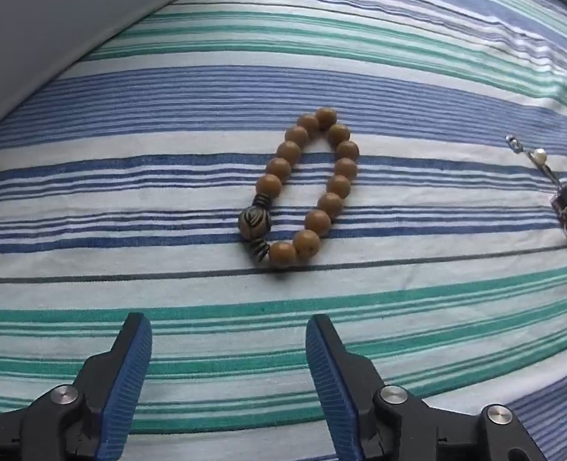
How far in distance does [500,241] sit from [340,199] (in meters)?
0.100

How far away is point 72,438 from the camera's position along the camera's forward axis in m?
0.060

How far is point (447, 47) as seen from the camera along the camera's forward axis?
0.871ft

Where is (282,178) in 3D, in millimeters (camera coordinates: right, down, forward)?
(0, -24, 168)

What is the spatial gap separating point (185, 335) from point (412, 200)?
12.5 cm

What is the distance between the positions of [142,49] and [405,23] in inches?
8.32

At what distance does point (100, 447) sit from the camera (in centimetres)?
6.1

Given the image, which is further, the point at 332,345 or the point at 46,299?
the point at 46,299

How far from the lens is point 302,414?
0.128 m

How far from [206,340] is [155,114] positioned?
0.373ft

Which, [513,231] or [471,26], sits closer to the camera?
[513,231]

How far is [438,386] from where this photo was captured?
14.2cm

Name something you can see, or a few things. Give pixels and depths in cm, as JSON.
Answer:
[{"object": "striped bedspread", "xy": [351, 26], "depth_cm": 24.6}]

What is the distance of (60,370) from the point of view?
0.378ft

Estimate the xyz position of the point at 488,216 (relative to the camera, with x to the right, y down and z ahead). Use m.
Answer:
(0.117, -0.008, 0.189)

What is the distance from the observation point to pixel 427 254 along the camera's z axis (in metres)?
0.170

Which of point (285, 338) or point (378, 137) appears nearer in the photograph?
point (285, 338)

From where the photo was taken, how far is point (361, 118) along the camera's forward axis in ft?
0.657
